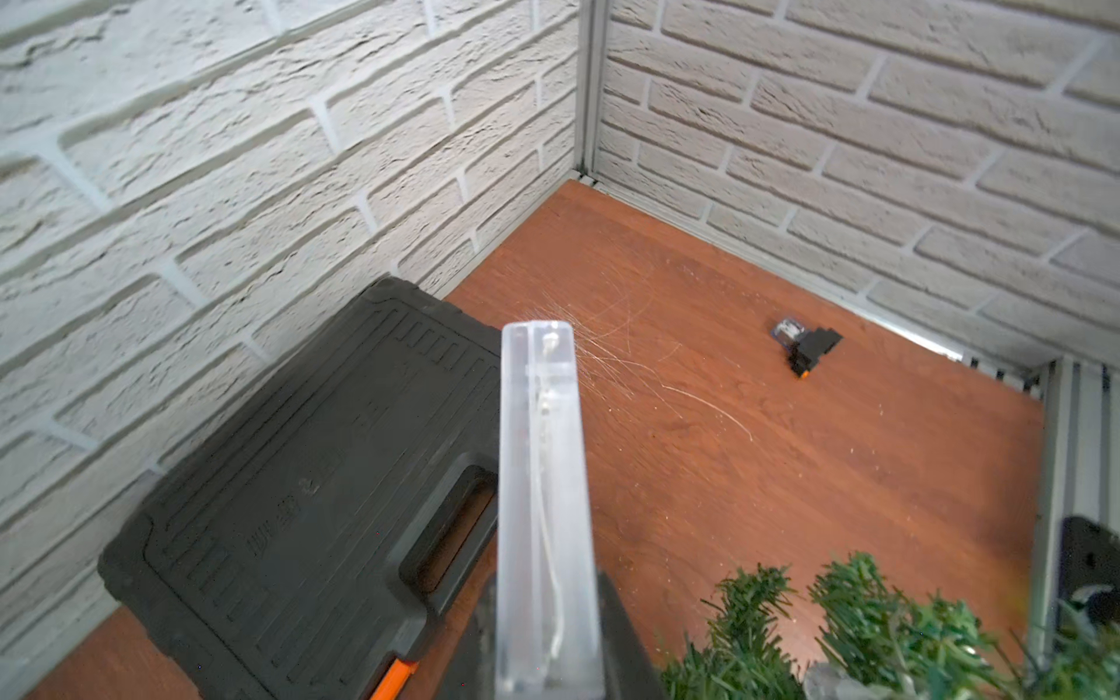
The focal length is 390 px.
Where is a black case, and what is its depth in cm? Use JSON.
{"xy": [262, 562], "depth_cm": 32.8}
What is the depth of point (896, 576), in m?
0.394
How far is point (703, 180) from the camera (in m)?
0.633
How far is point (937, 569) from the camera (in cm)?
39.7
